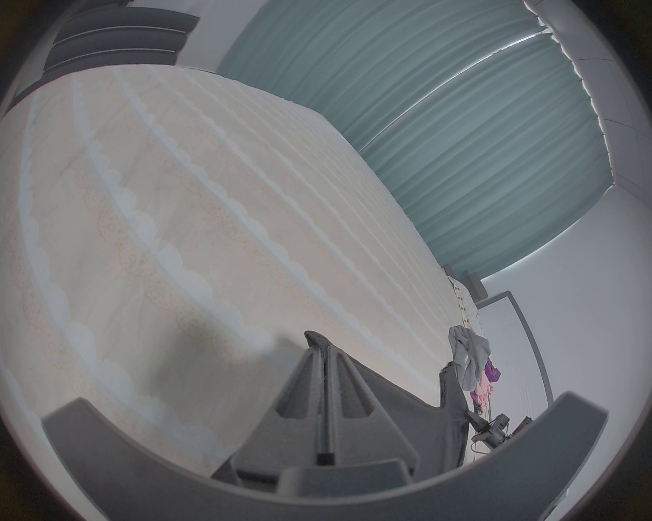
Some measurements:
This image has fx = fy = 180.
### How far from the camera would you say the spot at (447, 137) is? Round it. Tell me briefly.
Estimated at 0.97 meters.

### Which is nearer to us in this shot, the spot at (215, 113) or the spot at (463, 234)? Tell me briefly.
Should be the spot at (215, 113).

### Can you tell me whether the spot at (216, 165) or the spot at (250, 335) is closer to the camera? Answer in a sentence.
I'd say the spot at (250, 335).

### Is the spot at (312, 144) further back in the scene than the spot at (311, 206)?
Yes

